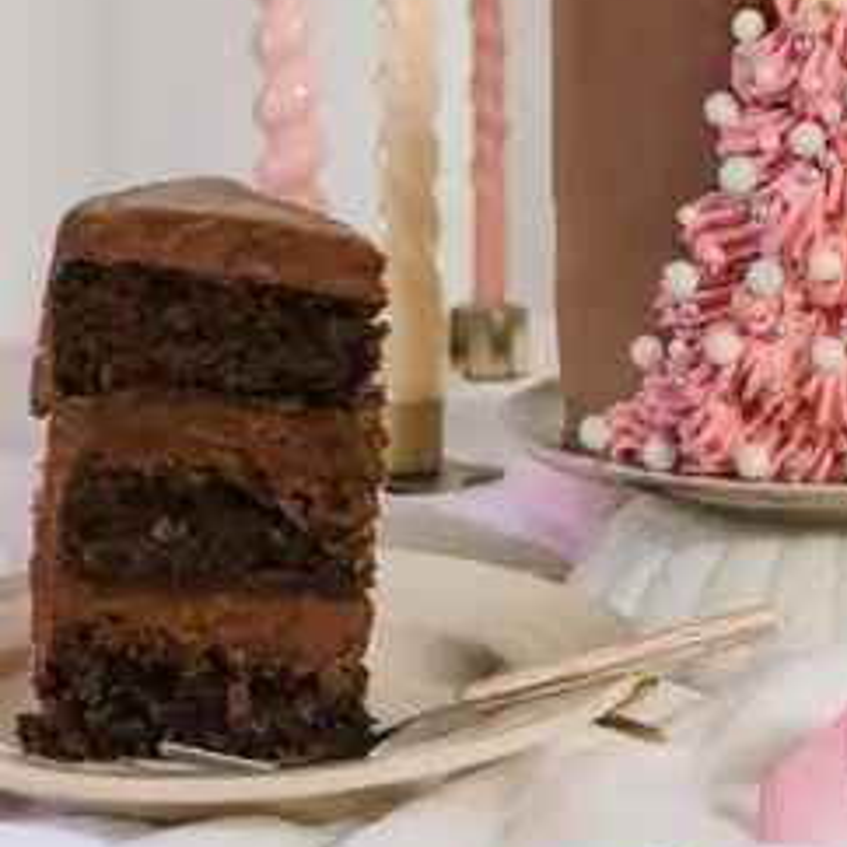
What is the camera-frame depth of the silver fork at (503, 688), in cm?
142.5
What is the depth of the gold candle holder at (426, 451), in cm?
176.7
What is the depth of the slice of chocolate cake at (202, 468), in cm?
140.4
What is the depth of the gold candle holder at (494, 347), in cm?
195.6
